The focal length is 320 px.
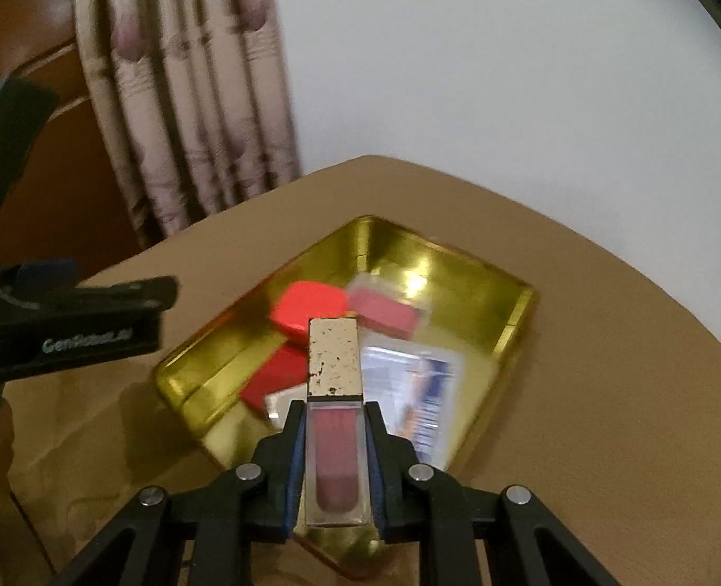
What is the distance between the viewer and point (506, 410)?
0.21 m

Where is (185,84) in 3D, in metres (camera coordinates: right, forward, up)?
(-0.380, 0.528, 0.480)

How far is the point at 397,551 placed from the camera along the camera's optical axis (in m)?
0.14

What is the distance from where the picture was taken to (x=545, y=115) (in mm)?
341

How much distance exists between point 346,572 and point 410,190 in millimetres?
464

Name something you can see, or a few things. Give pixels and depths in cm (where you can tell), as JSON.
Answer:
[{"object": "red case", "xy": [304, 305], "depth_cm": 24.0}, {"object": "gold tin tray", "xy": [476, 287], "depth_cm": 28.2}, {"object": "red insert", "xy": [383, 310], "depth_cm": 26.6}, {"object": "clear labelled packet", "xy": [418, 386]}, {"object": "lip gloss tube", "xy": [337, 434], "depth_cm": 10.0}]

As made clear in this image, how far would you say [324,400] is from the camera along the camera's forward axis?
0.11m

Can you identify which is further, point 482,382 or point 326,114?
point 326,114

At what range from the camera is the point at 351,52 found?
500mm

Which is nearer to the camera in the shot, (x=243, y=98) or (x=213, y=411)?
(x=213, y=411)

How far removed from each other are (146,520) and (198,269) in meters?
0.32

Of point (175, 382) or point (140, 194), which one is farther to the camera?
point (140, 194)

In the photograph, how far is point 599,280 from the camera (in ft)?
1.04

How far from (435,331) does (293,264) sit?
0.13m

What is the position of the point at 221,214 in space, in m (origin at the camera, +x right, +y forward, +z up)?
(-0.205, 0.436, 0.120)

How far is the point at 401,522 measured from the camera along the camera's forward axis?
0.06 m

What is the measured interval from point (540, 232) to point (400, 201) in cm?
20.1

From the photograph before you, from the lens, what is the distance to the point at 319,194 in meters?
0.46
